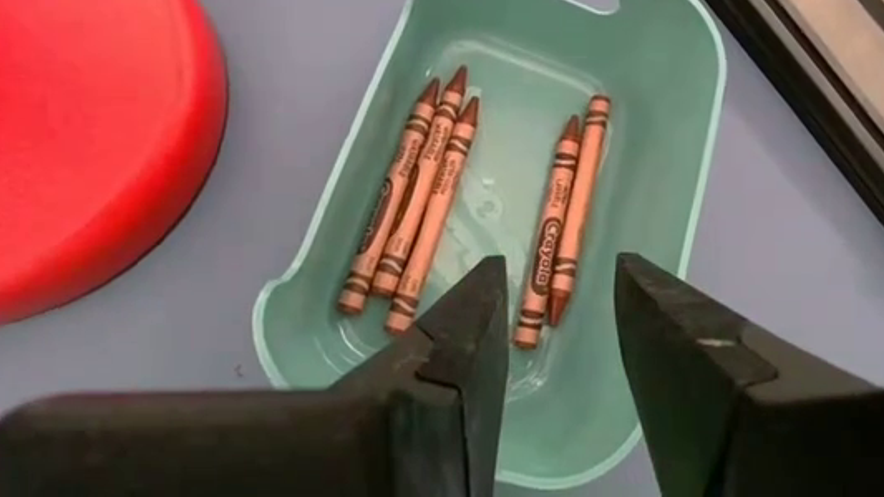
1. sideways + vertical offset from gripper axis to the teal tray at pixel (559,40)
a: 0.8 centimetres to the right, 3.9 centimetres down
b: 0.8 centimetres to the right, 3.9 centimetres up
b
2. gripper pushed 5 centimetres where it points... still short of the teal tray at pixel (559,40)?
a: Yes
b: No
a
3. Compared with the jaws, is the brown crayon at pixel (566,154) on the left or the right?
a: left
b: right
b
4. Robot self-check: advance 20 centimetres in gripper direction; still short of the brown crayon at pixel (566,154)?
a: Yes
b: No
b
